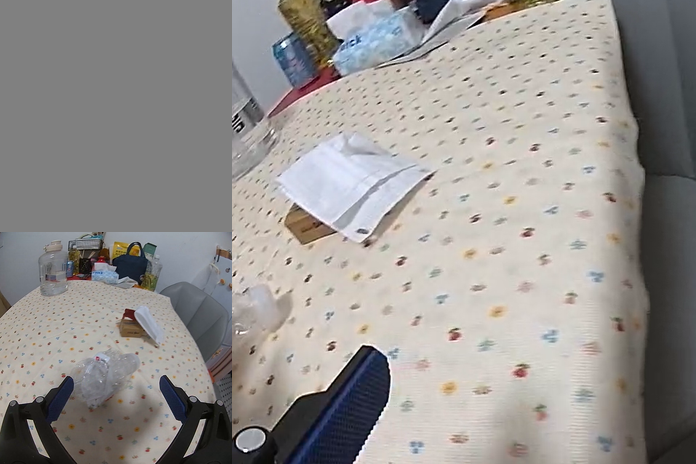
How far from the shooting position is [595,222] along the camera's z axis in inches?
9.65

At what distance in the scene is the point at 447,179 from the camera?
340 mm

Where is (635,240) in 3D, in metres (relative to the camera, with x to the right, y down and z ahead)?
(0.107, 0.006, 0.265)

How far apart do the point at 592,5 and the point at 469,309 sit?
447 mm

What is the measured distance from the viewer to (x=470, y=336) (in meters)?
0.226

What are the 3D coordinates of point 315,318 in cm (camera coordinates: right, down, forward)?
(-10.5, 5.9, 29.6)

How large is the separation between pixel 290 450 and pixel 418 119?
1.318 ft

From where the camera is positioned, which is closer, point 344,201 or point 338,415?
point 338,415

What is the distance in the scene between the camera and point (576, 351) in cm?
19.4

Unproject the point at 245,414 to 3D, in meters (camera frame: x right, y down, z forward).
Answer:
(-0.154, 0.121, 0.260)

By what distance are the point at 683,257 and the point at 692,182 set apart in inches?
6.04

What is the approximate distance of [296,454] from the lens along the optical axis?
2.89 inches

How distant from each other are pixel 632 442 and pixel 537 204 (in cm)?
15.3

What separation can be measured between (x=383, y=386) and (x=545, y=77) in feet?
1.166

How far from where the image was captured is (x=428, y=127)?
424mm

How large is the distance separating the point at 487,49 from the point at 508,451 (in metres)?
0.463

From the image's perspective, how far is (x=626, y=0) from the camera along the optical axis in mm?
533

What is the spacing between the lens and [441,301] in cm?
25.3

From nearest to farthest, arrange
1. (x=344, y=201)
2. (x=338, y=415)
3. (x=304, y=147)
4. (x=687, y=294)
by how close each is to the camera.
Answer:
(x=338, y=415) → (x=344, y=201) → (x=687, y=294) → (x=304, y=147)

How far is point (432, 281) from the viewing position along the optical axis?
26.9 cm

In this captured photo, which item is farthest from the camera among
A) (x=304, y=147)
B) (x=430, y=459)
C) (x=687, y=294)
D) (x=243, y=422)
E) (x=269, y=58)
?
(x=269, y=58)

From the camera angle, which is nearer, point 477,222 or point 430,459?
point 430,459

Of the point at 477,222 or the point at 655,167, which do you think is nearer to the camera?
the point at 477,222
